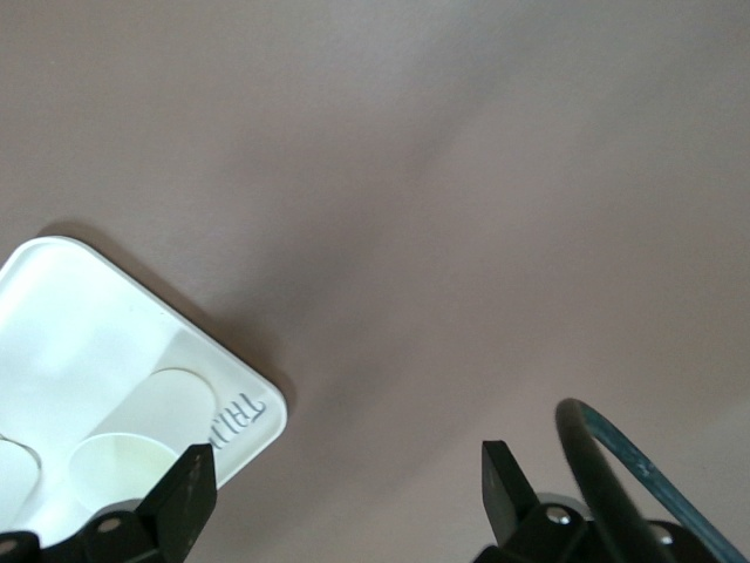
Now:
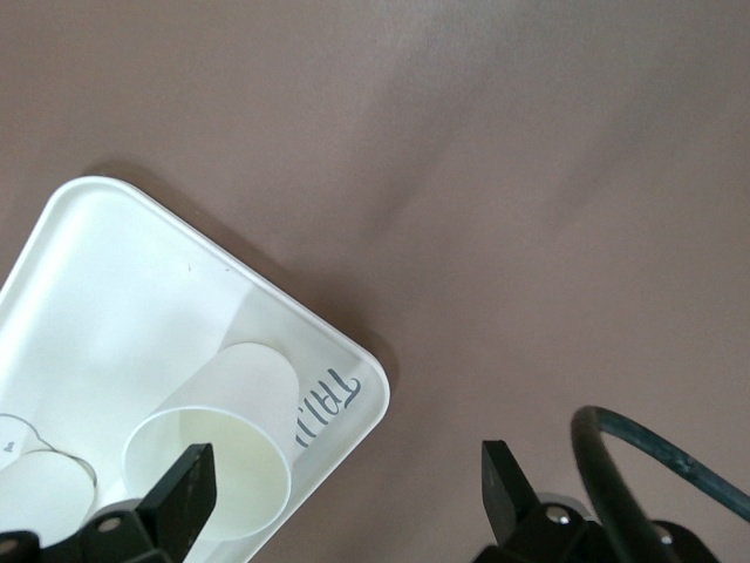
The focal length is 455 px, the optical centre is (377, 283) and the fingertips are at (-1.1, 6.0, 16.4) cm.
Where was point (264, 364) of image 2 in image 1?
[185, 390]
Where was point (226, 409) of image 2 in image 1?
[149, 436]
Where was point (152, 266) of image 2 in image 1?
[99, 305]
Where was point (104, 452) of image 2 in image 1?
[49, 442]
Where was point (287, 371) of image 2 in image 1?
[205, 394]
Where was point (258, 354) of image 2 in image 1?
[182, 382]
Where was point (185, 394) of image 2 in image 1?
[121, 417]
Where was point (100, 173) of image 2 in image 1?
[58, 232]
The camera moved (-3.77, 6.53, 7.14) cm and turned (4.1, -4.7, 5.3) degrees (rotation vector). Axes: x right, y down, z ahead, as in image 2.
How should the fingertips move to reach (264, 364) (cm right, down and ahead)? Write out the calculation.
Same point in image 1: (185, 390)
Lens distortion: small
With the camera's turn undone = (185, 390) rotated by (-4.1, 4.7, -5.3) degrees = (236, 437)
Disparity in y = 437 - 364 = 73 px
Pixels from centre = 437 - 283 = 154 px
Depth = (focal length * move down - pixels from centre * move ahead) / disparity = (455 * 6.53 - 154 * 7.14) / 73 = (2971.15 - 1099.56) / 73 = 1871.59 / 73 = 25.6 cm
Right of the camera = (x - centre x) * depth / focal length = (264 - 377) * 25.6 / 455 = -6.4 cm
Down from the camera = (y - centre y) * depth / focal length = (364 - 283) * 25.6 / 455 = 4.6 cm
From the fingertips = (right, down, depth) - fingertips = (-6.4, 4.6, 25.6) - (-1.1, 6.0, 16.4) = (-5.3, -1.4, 9.2) cm
Between the fingers? no
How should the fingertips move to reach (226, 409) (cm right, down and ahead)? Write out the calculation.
Same point in image 1: (149, 436)
Lens distortion: small
With the camera's turn undone = (149, 436) rotated by (-4.1, 4.7, -5.3) degrees = (205, 486)
Disparity in y = 486 - 409 = 77 px
Pixels from centre = 486 - 283 = 203 px
Depth = (focal length * move down - pixels from centre * move ahead) / disparity = (455 * 6.53 - 203 * 7.14) / 77 = (2971.15 - 1449.42) / 77 = 1521.73 / 77 = 19.8 cm
Right of the camera = (x - centre x) * depth / focal length = (226 - 377) * 19.8 / 455 = -6.6 cm
Down from the camera = (y - centre y) * depth / focal length = (409 - 283) * 19.8 / 455 = 5.5 cm
From the fingertips = (right, down, depth) - fingertips = (-6.6, 5.5, 19.8) - (-1.1, 6.0, 16.4) = (-5.5, -0.5, 3.4) cm
Between the fingers? no
